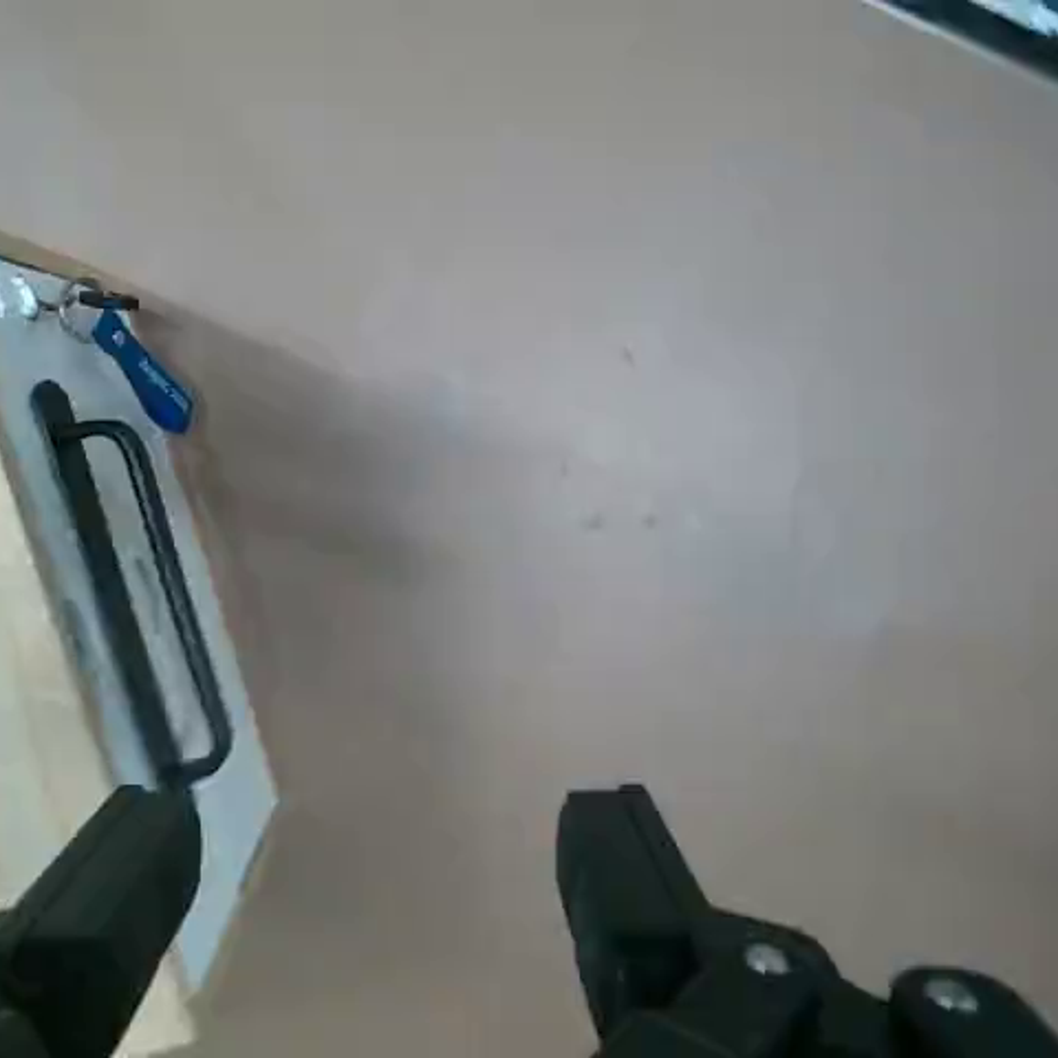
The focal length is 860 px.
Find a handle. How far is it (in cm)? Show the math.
Position in the image: (60, 424)
Edges: (87, 421), (204, 777)
Apparent span = sqrt((204 - 87)**2 + (777 - 421)**2) = 375 px
Actual span ~ 16.7 cm
Depth = focal length * actual span / apparent span = 860 * 16.7 / 375 = 38.3 cm
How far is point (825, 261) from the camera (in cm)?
49.8
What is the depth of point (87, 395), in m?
0.41
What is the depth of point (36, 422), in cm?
35.2
